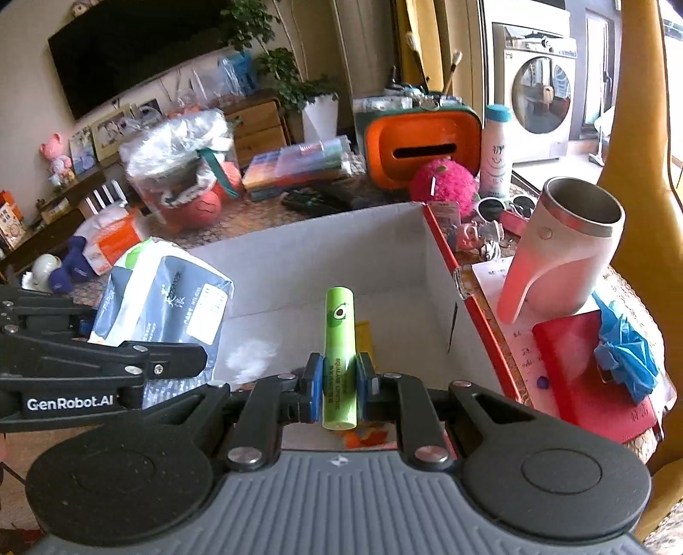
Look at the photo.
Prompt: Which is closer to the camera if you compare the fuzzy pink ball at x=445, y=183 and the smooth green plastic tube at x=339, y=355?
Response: The smooth green plastic tube.

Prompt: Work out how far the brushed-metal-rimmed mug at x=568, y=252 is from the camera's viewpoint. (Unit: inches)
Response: 8 inches.

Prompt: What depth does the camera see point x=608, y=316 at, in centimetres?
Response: 23 centimetres.

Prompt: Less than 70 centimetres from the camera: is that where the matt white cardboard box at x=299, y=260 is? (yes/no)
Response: Yes.

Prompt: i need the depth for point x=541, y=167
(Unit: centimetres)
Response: 156 centimetres.

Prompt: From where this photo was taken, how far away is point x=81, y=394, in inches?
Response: 3 inches.

